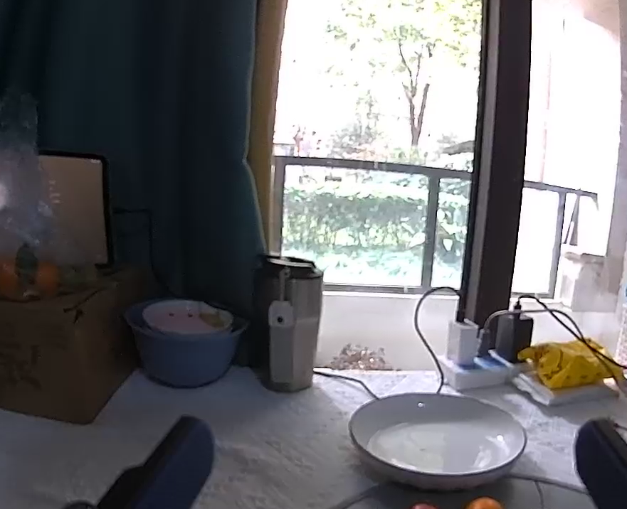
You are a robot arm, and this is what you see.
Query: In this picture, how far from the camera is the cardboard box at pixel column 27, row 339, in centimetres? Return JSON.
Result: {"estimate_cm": 38.1}
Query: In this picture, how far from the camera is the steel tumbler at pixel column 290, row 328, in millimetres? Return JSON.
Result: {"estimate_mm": 509}
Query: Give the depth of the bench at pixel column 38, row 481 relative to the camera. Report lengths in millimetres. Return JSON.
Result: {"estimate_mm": 296}
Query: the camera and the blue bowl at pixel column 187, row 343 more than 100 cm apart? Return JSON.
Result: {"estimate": false}
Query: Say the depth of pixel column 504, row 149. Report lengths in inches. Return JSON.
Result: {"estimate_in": 24.7}
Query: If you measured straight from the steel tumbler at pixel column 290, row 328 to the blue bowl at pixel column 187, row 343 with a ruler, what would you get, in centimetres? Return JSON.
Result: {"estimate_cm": 12.4}
